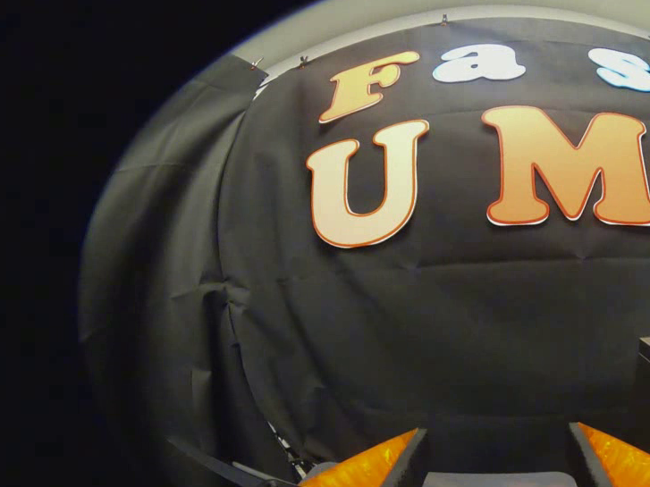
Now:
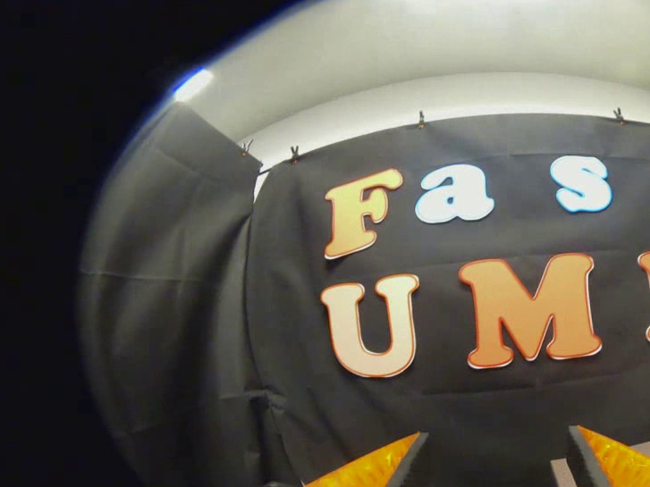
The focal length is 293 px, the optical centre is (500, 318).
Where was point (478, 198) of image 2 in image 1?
[507, 65]
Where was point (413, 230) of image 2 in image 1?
[427, 89]
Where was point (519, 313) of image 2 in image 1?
[558, 161]
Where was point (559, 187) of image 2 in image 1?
[599, 66]
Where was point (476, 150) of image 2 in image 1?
[505, 36]
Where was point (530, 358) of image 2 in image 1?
[572, 217]
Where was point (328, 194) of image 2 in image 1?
[334, 77]
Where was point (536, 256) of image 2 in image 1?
[577, 112]
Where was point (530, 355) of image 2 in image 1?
[572, 213]
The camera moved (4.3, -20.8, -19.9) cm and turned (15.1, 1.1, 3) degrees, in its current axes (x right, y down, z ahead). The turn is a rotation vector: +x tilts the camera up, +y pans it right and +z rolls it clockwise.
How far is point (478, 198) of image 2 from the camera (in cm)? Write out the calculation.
In image 1: (507, 65)
Lens distortion: too large to triangulate
Estimated depth ≈ 91.0 cm
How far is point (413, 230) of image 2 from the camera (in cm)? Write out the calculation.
In image 1: (427, 89)
Lens distortion: too large to triangulate
Estimated depth ≈ 88.0 cm
